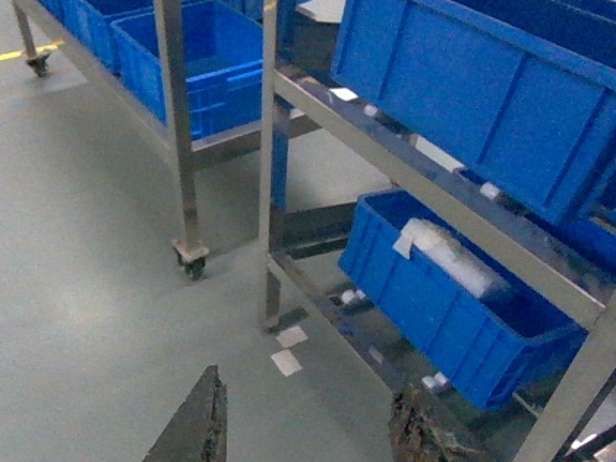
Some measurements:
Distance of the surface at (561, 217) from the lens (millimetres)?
Depth: 683 millimetres.
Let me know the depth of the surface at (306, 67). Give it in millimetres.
Estimated at 1030 millimetres.
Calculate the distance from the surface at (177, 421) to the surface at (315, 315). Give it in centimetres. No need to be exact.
Somewhere around 107 centimetres.
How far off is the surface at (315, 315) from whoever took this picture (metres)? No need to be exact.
1.14 metres from the camera.
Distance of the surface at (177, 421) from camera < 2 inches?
no
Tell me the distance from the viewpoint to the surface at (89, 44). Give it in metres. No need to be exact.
About 1.70 metres from the camera.
